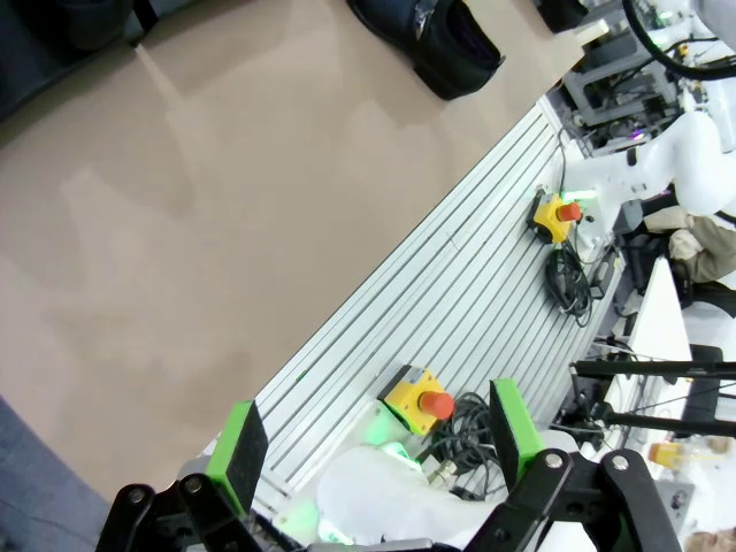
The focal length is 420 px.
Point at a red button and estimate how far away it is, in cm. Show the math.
Location: (438, 405)
Opposite edges: (418, 403), (454, 407)
Span in the image = √((454 - 418)² + (407 - 403)²) = 36 px
Actual span ≈ 5.1 cm
Depth = focal length × actual span / span in the image = 420 × 5.1 / 36 = 59.5 cm
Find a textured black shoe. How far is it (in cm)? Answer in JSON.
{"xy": [438, 33], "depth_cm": 44.6}
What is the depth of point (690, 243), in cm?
199.9
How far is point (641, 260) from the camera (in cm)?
241.1
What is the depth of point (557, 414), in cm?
87.9
